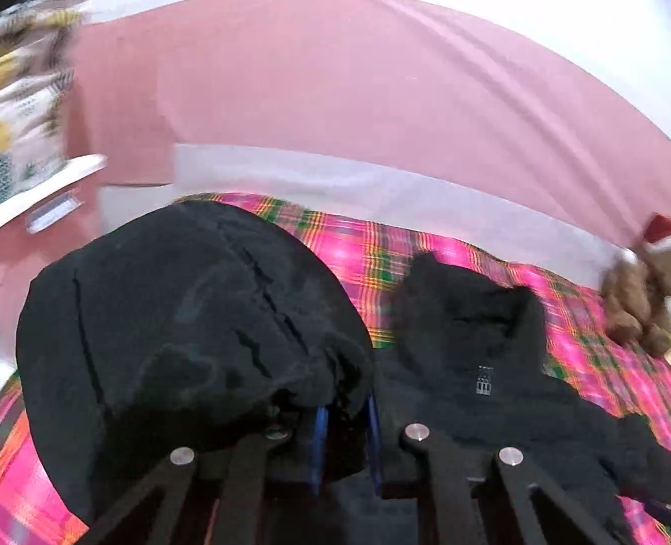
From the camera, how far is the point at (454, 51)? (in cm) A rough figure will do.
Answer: 54
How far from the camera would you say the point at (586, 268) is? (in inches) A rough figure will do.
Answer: 29
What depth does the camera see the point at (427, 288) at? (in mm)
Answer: 434
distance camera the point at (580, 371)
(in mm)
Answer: 458
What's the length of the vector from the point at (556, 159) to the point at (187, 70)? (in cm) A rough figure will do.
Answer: 99
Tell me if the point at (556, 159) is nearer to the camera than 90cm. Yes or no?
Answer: Yes.
